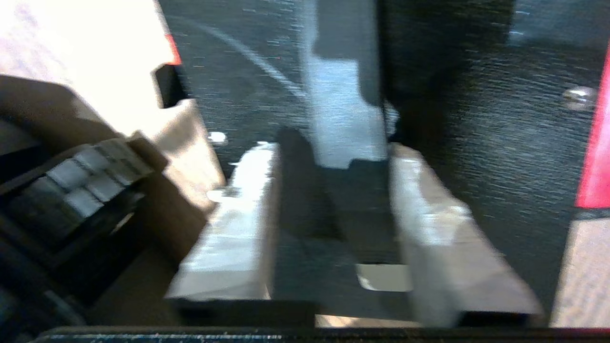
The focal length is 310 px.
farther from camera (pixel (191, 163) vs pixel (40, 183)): pixel (191, 163)
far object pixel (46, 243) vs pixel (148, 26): pixel (148, 26)
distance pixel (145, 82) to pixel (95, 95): 8.5 centimeters
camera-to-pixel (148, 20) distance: 30.5 centimeters
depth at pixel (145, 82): 34.2 centimeters
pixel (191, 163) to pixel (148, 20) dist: 15.9 centimeters
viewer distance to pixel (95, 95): 37.3 centimeters
